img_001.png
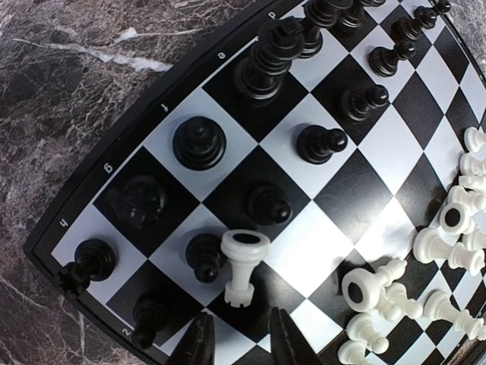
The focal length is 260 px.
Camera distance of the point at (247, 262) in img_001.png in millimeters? 87 millimeters
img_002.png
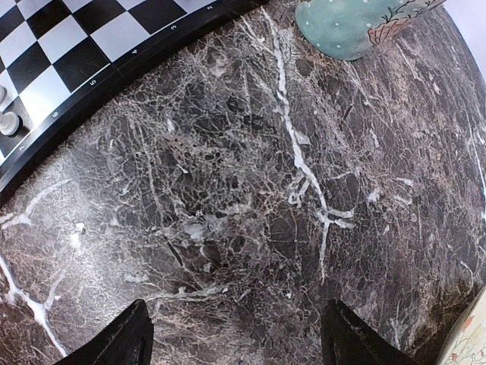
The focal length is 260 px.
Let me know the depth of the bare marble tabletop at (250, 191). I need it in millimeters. 168 millimeters
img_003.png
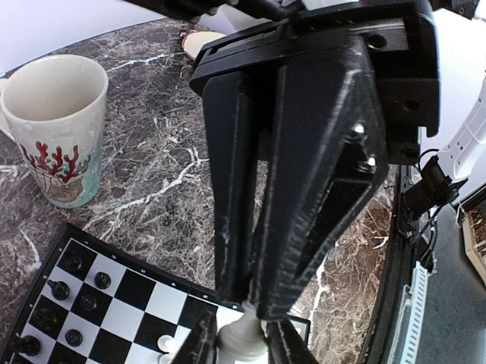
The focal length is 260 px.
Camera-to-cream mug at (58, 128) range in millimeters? 150 millimeters
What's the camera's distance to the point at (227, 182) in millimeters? 79 millimeters
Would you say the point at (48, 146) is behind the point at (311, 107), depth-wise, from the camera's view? yes
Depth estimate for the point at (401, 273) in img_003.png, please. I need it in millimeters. 368 millimeters
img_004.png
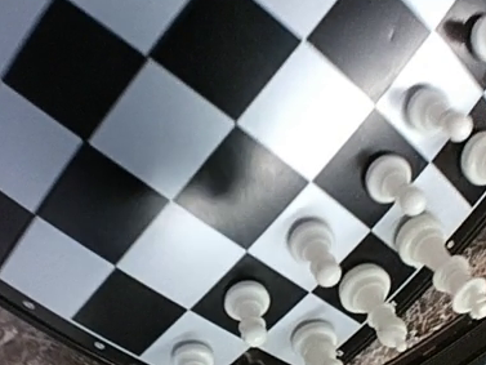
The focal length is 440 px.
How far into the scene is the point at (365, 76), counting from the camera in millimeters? 131 millimeters
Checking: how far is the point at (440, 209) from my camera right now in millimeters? 155 millimeters
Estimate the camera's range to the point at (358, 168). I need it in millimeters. 143 millimeters
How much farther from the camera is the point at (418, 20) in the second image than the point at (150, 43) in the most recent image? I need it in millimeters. 110 millimeters
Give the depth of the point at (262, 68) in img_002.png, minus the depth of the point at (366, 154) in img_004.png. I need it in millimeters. 37 millimeters
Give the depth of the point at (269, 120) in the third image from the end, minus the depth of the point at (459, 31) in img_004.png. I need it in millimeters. 45 millimeters
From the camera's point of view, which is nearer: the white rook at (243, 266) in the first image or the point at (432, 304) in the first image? the white rook at (243, 266) in the first image
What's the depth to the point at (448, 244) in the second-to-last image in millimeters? 478 millimeters
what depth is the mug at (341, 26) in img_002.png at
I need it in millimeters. 149 millimeters
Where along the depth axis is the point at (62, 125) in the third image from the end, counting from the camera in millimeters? 135 millimeters
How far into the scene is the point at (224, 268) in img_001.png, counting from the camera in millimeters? 101 millimeters
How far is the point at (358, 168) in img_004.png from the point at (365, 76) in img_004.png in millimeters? 30 millimeters
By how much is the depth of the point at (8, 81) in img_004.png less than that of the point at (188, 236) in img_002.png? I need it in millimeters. 44 millimeters
